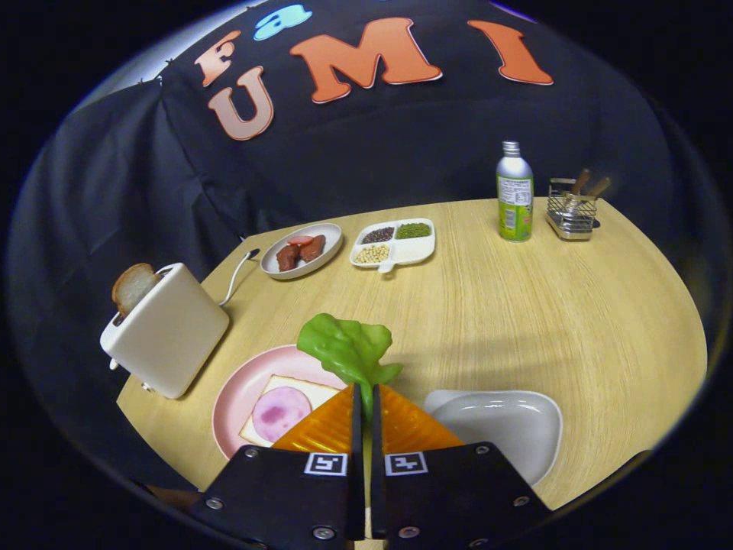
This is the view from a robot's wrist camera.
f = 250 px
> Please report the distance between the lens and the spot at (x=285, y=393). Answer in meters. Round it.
I'd say 0.22 m.
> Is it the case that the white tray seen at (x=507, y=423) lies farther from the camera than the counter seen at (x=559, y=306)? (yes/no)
no
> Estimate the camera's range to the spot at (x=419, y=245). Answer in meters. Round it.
Its depth is about 0.43 m.
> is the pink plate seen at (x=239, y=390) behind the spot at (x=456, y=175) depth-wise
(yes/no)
no
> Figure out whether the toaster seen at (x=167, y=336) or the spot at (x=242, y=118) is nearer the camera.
It looks like the toaster seen at (x=167, y=336) is nearer.
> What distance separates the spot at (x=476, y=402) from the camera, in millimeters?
The camera is 185 mm from the spot at (x=476, y=402).
